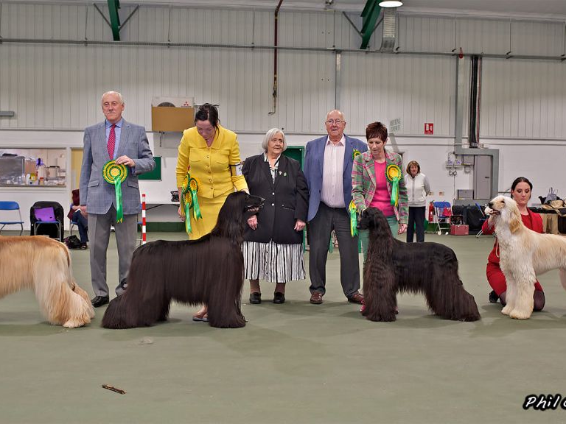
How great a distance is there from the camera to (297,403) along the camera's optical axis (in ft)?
8.56

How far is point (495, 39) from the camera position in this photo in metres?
15.8

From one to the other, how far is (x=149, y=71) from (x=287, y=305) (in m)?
11.0

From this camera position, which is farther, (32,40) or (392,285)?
(32,40)

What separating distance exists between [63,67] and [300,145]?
634 centimetres

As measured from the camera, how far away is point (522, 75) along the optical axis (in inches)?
628

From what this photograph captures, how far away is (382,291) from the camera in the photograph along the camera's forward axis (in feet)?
14.7

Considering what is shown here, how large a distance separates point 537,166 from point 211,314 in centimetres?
1437

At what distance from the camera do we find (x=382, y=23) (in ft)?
49.1

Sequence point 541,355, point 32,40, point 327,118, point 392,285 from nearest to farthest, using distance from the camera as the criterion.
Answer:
point 541,355
point 392,285
point 327,118
point 32,40

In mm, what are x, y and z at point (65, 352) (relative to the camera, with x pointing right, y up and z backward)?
(-1312, -846, -3456)

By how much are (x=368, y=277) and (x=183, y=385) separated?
2.08 metres

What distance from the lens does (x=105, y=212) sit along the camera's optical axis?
477 cm

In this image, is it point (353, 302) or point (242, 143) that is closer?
point (353, 302)

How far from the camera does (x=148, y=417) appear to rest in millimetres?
2410

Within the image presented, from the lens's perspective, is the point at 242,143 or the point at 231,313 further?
the point at 242,143

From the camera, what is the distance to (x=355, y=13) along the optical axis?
1523cm

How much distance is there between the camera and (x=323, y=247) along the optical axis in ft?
17.3

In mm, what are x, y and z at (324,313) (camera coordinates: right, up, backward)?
(344, -845, -4803)

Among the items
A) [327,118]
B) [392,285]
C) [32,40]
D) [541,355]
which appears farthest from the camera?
[32,40]

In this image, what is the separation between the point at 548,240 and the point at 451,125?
11.6 meters

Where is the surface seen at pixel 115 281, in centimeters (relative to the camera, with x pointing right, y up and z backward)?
(-194, -81, -665)

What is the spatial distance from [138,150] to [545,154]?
14.2 meters
